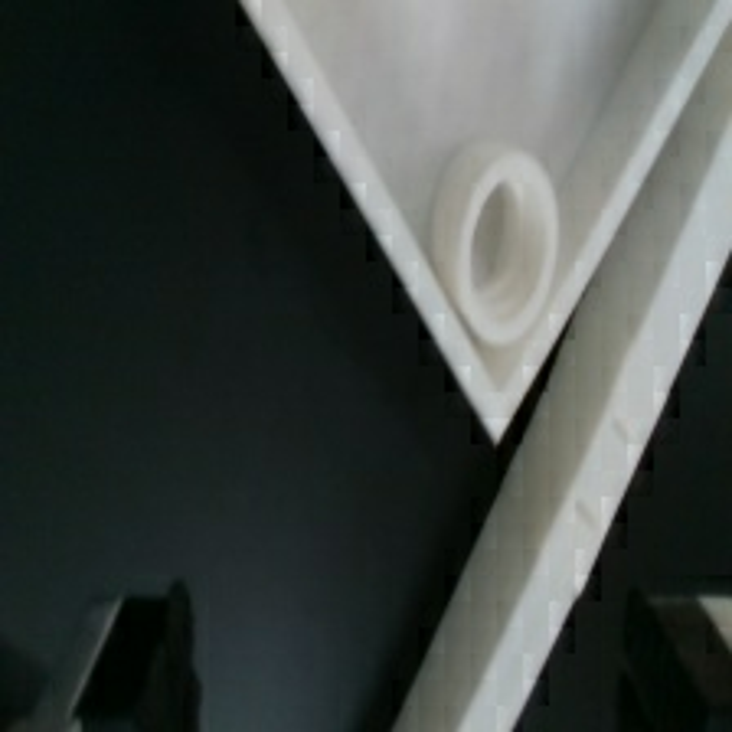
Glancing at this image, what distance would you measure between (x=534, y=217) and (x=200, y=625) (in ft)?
0.471

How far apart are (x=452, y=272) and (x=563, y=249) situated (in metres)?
0.040

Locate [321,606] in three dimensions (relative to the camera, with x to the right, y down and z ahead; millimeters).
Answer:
(-19, 54, 202)

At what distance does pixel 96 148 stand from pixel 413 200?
0.100 meters

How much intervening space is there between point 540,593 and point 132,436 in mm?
146

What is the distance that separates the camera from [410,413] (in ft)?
0.640

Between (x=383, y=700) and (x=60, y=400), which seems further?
(x=383, y=700)

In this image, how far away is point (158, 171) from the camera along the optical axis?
0.526 feet

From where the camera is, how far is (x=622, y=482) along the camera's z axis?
18.6 cm

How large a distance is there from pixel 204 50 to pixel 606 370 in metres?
0.147

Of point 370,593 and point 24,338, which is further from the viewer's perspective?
point 370,593

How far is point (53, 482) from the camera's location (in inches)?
6.73

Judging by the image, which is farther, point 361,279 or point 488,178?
point 361,279

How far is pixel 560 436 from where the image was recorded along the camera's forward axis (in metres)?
0.192

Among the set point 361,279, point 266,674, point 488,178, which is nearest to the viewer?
point 488,178

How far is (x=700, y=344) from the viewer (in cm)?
22.0

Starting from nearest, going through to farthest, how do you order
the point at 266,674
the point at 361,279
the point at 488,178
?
1. the point at 488,178
2. the point at 361,279
3. the point at 266,674

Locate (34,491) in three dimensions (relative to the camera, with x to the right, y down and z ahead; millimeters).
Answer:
(-111, 24, 170)

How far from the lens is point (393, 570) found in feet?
0.678

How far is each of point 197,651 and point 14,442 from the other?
0.073 metres

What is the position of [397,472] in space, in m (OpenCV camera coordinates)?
(0.010, 0.024, 0.199)

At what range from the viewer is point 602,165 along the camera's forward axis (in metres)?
0.175

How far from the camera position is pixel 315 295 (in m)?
0.179
